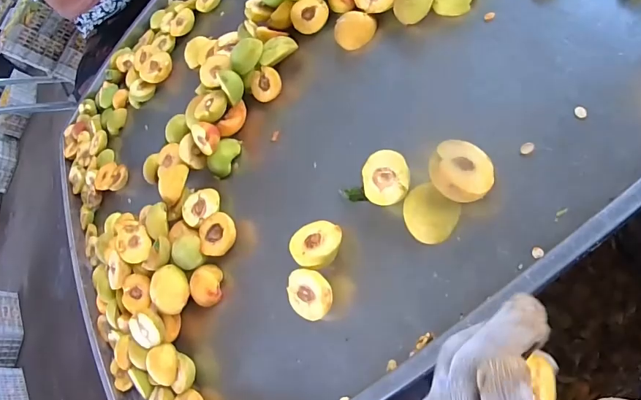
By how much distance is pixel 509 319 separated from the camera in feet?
0.659

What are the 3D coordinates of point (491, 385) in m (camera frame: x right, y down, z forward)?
(0.074, 0.083, 0.176)

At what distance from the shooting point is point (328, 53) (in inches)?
26.83

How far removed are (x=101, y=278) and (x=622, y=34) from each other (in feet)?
3.031

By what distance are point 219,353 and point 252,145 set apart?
0.330m

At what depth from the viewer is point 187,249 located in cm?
66.7

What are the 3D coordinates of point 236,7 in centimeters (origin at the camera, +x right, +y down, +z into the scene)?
(-20.5, -42.7, 92.2)

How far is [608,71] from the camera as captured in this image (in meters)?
0.426

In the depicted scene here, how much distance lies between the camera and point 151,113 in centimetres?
94.9

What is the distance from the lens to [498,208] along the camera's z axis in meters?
0.462

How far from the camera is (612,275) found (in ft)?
2.142

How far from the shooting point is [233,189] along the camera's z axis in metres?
0.727

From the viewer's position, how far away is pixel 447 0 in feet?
1.824

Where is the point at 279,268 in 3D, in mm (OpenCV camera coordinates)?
(-58, 93, 624)
